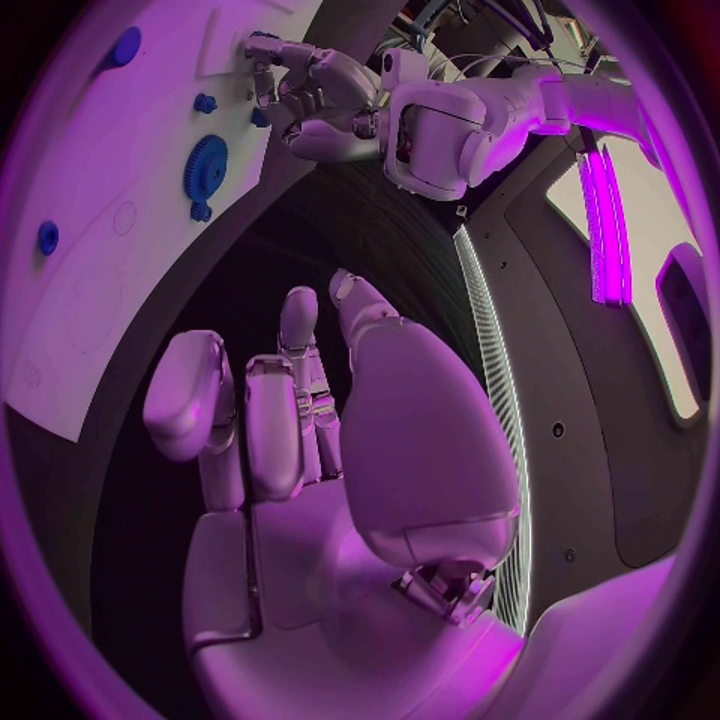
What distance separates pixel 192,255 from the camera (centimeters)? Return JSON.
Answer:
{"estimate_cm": 20.7}
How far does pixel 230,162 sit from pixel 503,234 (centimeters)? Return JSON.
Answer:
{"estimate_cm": 198.8}
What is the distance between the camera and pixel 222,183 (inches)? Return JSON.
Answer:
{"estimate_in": 7.3}
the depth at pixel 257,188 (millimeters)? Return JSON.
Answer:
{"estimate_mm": 292}
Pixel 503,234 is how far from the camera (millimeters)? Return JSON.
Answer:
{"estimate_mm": 1350}
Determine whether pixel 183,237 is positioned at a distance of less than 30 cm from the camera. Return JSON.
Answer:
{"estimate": true}
